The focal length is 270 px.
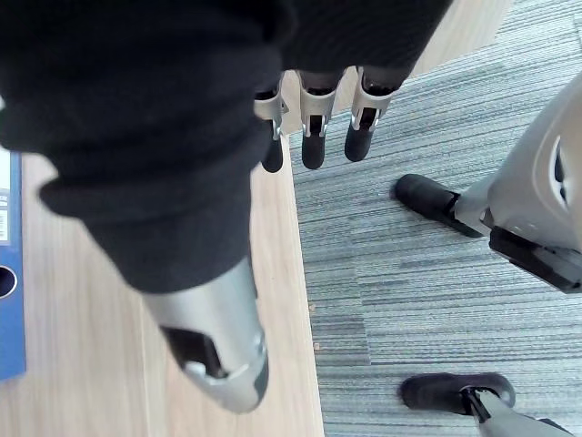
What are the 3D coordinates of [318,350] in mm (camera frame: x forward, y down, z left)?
(608, 268, -78)

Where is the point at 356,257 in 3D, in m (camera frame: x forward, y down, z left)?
(0.596, 0.062, -0.159)

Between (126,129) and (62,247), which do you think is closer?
(126,129)

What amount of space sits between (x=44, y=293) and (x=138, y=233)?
0.819ft

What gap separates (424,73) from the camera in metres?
0.58

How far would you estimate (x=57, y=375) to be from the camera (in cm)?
21.2

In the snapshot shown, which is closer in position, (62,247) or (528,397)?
(62,247)

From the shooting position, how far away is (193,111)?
0.04 metres

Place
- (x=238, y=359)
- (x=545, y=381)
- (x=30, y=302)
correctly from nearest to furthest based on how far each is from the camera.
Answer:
1. (x=238, y=359)
2. (x=30, y=302)
3. (x=545, y=381)

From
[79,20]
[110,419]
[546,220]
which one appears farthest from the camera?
[110,419]

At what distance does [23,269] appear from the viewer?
233mm

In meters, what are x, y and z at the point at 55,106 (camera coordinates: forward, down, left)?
(0.041, -0.018, 0.034)

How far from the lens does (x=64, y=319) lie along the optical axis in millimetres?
214

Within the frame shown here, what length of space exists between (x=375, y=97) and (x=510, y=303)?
55.9 cm

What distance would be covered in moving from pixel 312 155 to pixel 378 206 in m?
0.45

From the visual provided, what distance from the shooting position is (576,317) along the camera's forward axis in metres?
0.47

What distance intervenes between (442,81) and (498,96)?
109mm

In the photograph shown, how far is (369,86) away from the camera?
13.5 centimetres

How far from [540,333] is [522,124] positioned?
38.7 cm

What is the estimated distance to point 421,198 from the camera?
1.775 feet

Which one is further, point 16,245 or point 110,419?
point 16,245

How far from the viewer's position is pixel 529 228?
18.7 centimetres

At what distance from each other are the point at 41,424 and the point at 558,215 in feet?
1.25
